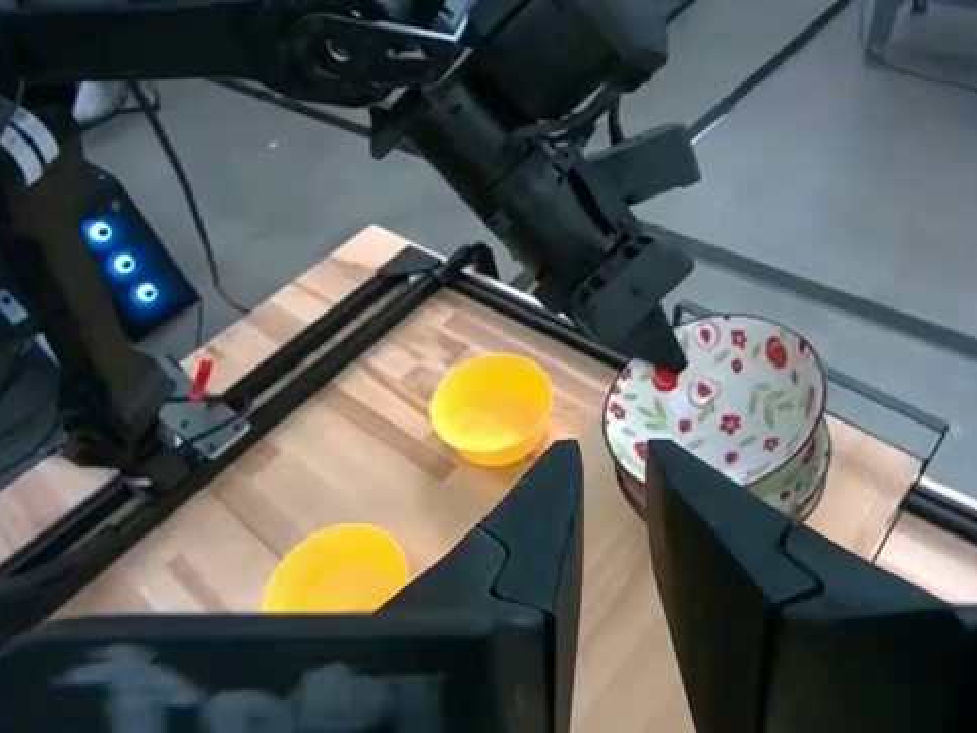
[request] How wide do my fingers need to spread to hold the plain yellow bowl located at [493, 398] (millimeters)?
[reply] 116 mm
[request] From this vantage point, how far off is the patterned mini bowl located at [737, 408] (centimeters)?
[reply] 39.8 cm
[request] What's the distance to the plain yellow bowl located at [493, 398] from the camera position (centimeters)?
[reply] 67.9 cm
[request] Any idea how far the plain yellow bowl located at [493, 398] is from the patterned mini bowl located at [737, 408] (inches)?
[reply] 13.1 in
